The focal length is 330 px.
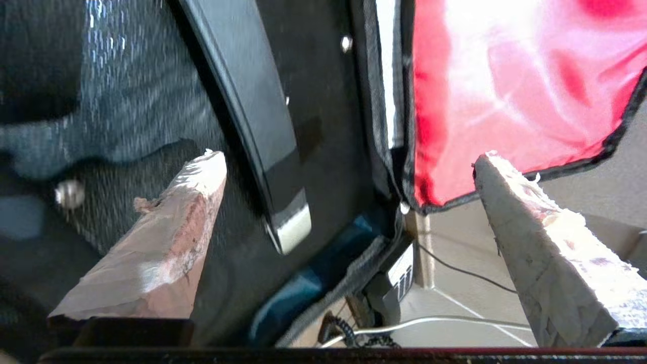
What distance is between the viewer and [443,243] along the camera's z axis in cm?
57.8

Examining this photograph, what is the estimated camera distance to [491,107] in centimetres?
22.2

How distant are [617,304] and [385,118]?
6.54 inches

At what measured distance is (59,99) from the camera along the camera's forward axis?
0.358 feet

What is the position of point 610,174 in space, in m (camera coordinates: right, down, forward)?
(0.265, -0.010, 0.302)

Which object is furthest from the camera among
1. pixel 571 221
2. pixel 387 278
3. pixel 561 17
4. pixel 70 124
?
pixel 387 278

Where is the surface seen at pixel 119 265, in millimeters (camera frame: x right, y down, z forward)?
(-47, 18, 74)

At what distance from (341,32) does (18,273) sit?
181mm

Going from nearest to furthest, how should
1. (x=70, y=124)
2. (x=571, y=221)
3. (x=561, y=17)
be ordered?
(x=571, y=221) → (x=70, y=124) → (x=561, y=17)

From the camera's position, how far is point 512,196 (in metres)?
0.098

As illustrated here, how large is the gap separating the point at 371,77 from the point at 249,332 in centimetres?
18.0

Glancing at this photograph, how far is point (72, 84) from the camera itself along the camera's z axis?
11.0 centimetres

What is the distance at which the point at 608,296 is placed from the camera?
0.224 feet

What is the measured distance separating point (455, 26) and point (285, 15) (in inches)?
3.97

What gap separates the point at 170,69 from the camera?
129 millimetres

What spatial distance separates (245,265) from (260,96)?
104mm

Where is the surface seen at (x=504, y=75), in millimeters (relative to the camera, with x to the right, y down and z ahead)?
(116, -71, 212)

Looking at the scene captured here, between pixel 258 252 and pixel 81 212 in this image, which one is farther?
pixel 258 252

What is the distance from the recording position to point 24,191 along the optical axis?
0.365 feet

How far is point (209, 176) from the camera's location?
0.356 ft

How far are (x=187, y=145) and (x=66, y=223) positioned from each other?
54mm

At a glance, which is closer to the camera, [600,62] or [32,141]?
[32,141]

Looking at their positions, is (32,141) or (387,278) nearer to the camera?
(32,141)
